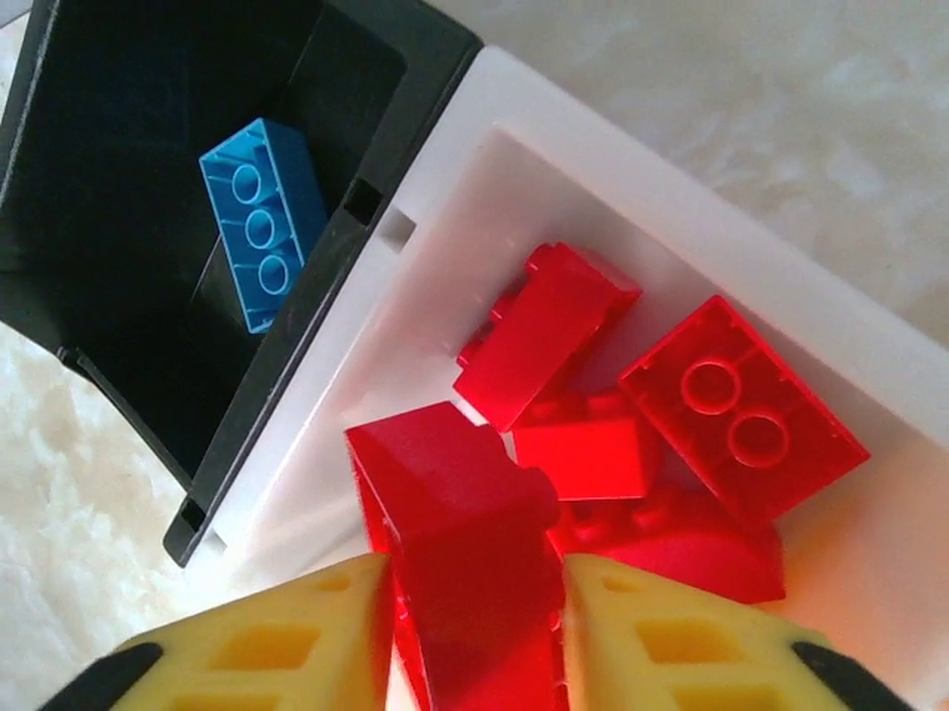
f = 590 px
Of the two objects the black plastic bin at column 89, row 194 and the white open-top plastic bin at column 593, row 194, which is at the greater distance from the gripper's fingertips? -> black plastic bin
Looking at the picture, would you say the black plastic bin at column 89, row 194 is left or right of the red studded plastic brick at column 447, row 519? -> left
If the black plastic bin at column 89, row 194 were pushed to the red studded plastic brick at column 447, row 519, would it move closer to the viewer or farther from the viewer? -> closer
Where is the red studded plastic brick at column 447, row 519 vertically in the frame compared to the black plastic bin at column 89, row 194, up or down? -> down
